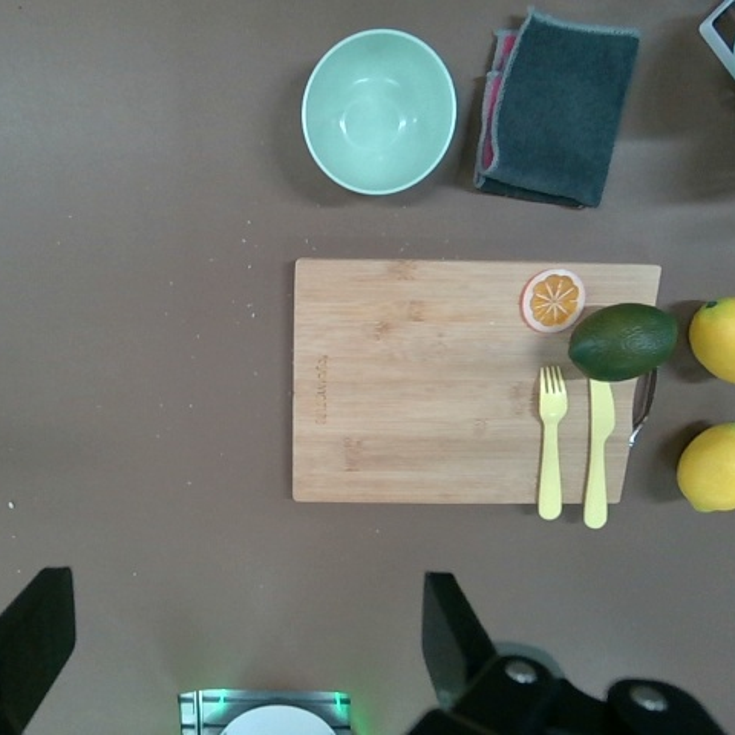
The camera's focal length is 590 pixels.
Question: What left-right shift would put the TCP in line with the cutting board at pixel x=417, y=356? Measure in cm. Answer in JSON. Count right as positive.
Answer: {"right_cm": 12.9}

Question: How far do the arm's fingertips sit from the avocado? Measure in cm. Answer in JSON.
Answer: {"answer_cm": 43.5}

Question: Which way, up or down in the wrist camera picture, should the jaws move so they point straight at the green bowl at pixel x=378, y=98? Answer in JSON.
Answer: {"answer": "up"}

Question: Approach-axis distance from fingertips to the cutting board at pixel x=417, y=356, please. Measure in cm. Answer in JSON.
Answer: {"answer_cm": 38.9}

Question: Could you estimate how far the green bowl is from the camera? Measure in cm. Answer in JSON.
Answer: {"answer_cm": 48.8}

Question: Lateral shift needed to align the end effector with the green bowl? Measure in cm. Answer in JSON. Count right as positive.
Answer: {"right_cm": 8.5}

